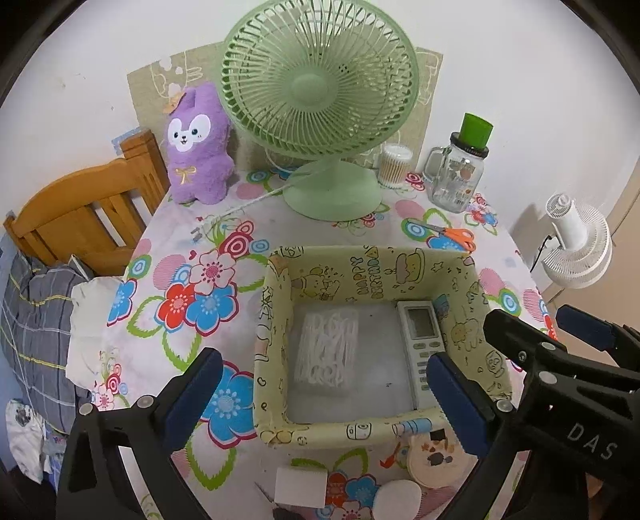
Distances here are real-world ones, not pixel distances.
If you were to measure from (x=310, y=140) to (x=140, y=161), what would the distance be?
38.6cm

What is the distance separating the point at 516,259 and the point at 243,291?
1.519 ft

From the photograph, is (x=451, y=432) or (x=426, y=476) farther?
(x=451, y=432)

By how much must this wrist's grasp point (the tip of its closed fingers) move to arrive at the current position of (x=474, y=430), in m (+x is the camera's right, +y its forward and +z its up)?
(0.050, -0.073, -0.015)

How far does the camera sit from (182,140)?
31.0cm

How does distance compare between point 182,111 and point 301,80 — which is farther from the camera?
point 182,111

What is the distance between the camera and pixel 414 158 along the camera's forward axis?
46.5cm

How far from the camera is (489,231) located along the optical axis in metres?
0.39

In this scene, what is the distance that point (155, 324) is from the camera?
26.3cm

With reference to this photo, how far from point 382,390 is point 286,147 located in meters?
0.29

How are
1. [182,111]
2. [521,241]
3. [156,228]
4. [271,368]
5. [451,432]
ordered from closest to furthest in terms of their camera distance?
1. [271,368]
2. [451,432]
3. [182,111]
4. [156,228]
5. [521,241]

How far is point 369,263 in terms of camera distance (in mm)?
222

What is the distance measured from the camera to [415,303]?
0.26 m

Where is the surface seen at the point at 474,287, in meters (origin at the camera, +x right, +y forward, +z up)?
(0.143, 0.201, -0.007)

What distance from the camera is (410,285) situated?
0.25 metres

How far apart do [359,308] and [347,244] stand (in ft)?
0.36

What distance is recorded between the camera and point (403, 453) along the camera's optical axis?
194 millimetres

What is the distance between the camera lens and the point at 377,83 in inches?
6.75

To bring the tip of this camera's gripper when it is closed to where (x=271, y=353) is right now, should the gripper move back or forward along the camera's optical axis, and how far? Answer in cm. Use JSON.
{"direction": "forward", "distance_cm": 4.0}

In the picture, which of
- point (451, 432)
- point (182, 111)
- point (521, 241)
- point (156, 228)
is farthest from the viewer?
point (521, 241)

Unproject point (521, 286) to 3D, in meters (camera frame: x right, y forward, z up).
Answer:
(0.334, 0.315, -0.011)

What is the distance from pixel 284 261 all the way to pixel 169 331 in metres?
0.19

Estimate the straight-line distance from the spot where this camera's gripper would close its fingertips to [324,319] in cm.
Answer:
12.4

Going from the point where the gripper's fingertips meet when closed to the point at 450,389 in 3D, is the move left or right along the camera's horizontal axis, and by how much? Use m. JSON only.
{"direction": "right", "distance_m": 0.051}

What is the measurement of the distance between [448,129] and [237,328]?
0.54m

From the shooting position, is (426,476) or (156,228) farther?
(156,228)

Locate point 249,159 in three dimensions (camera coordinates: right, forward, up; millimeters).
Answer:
(-153, 447, 249)
